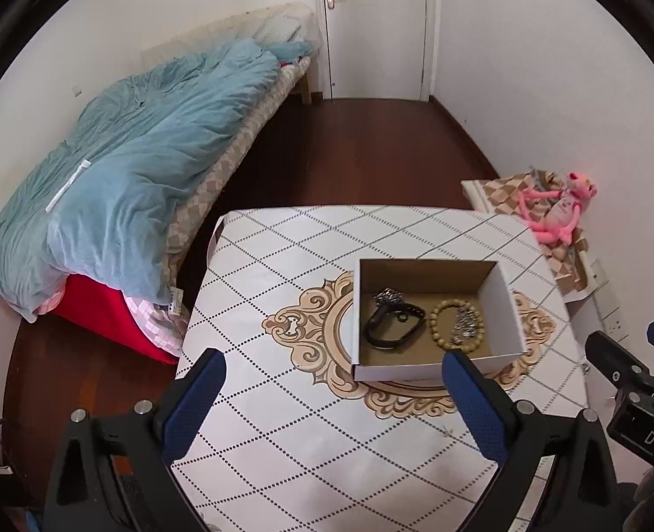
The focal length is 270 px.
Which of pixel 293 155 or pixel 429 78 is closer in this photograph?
pixel 293 155

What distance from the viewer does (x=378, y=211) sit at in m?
0.440

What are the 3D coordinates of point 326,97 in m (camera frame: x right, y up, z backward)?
(-0.014, 1.486, -2.033)

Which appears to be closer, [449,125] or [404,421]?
[404,421]

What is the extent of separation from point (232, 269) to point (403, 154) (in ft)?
4.291

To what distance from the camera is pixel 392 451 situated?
22.6 centimetres

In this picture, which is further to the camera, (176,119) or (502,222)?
(176,119)

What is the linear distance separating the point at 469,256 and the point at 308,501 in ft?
1.286

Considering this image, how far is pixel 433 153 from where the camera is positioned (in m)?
1.396

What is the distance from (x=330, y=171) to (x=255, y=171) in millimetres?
404

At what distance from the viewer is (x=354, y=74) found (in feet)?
6.037

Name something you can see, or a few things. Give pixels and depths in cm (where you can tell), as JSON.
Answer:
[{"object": "wooden bead bracelet", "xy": [444, 321]}, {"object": "blue duvet", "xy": [133, 159], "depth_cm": 36.3}, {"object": "door", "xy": [374, 33]}, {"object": "white cardboard box", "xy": [503, 308], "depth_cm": 26.0}, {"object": "silver chain", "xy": [465, 325]}, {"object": "patterned table", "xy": [286, 435], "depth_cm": 24.5}]

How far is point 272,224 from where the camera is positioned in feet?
1.439

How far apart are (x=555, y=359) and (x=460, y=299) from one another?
17.7 cm

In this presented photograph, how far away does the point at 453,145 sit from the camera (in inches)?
57.43

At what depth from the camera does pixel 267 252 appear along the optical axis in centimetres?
40.2

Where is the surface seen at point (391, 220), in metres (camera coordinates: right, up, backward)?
(0.105, 0.074, -0.424)

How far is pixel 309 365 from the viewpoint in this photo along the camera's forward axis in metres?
0.294
